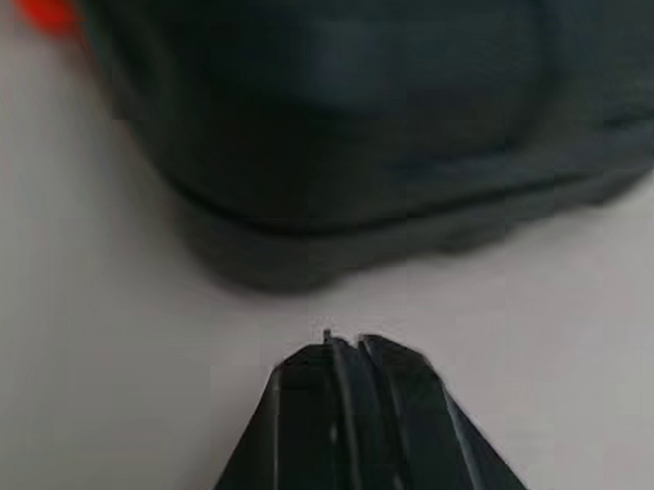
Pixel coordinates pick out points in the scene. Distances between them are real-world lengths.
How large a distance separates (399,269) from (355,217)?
0.031 meters

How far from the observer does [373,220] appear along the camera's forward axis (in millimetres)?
97

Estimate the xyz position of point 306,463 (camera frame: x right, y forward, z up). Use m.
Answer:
(-0.002, 0.061, -0.023)

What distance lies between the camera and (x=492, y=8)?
8.6 centimetres

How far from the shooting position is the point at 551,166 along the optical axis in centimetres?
10.6

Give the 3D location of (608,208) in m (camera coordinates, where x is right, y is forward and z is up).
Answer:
(0.064, 0.138, 0.008)

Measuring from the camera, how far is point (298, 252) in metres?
0.100

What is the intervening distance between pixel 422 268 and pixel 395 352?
4.5 centimetres

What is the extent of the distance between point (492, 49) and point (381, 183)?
2.3cm

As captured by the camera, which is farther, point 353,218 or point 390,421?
point 353,218

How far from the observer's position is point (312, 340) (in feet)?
0.364

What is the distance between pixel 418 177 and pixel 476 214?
0.020 m

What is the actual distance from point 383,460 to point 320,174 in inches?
1.61

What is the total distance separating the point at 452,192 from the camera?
3.90 inches

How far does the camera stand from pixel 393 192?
0.305ft

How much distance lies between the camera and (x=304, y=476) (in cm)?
5.9

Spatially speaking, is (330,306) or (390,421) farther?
(330,306)

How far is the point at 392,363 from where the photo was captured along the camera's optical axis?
7.6cm

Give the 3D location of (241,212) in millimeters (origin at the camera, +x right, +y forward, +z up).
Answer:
(-13, 94, 5)

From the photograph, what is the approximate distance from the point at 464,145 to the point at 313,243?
2.8 cm
